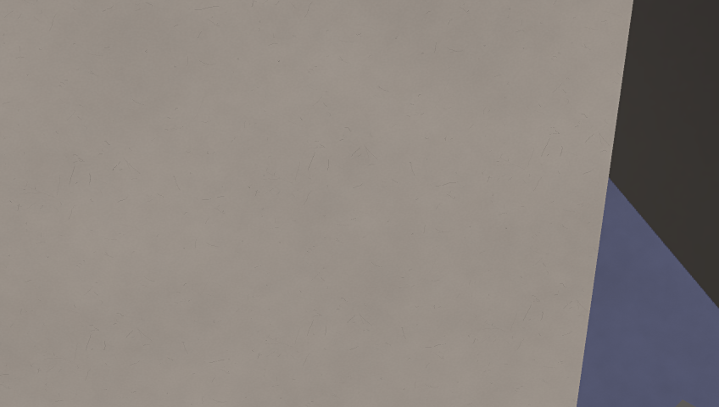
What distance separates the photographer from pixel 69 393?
2.419 ft

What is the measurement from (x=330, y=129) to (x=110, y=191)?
0.251ft

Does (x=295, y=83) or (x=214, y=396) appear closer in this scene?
(x=295, y=83)

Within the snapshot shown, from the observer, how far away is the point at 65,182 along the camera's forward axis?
0.669 meters

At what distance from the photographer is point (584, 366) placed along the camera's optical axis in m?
1.289

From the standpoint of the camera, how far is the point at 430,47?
64.9 cm

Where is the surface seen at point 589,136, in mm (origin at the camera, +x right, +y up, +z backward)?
(78, 23, -682)

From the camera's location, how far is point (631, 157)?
2107mm

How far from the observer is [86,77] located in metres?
0.641

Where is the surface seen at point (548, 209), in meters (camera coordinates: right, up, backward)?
(0.066, -0.002, -0.703)

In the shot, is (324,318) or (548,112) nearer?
(548,112)

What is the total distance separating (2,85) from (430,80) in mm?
137

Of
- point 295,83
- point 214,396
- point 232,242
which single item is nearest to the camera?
point 295,83

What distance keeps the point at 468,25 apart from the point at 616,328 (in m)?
0.698

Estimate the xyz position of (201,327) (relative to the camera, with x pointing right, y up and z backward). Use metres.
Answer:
(-0.057, -0.044, -0.722)

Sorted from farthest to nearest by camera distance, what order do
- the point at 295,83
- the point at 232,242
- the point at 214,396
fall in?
the point at 214,396, the point at 232,242, the point at 295,83

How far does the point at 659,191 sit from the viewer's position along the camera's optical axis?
207.1 centimetres

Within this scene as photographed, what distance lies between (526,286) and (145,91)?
0.165 metres

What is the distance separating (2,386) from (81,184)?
10.1cm

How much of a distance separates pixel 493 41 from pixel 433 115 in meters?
0.035

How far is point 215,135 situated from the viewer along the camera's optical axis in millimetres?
663

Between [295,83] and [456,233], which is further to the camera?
[456,233]

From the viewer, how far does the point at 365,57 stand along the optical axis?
64.8cm
